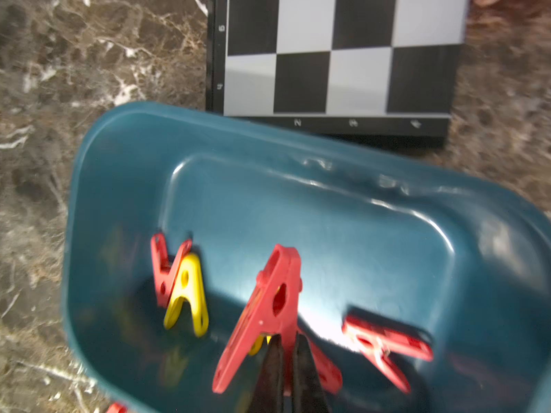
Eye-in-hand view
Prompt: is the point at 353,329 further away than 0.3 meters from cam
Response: nope

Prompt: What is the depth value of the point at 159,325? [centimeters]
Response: about 19.1 centimeters

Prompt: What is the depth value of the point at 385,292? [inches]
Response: about 6.1 inches

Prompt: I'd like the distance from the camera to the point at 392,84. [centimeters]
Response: about 12.3 centimeters

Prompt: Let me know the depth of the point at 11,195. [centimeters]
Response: about 25.7 centimeters

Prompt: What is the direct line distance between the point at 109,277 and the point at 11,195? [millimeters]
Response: about 190 millimeters

